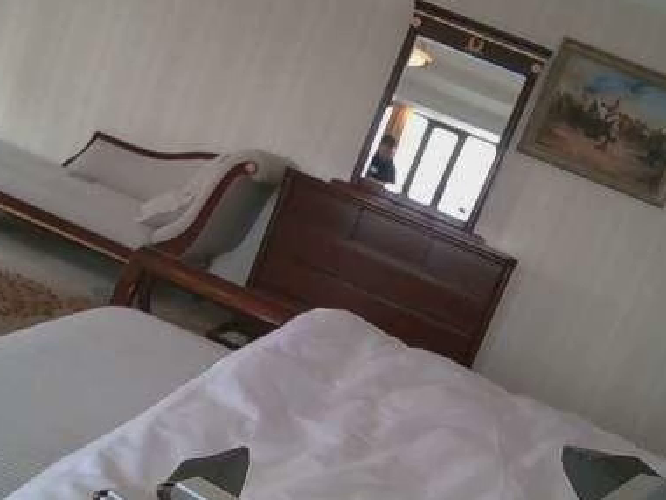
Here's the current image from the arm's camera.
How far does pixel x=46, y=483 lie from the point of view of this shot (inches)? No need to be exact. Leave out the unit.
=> 23
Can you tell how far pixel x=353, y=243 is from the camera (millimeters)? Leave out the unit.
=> 3273
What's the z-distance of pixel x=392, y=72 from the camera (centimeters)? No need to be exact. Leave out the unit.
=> 362
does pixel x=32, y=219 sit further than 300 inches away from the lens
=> no
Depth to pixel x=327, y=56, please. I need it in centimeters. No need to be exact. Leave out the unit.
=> 372
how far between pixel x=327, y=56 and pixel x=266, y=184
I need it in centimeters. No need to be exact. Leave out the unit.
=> 88
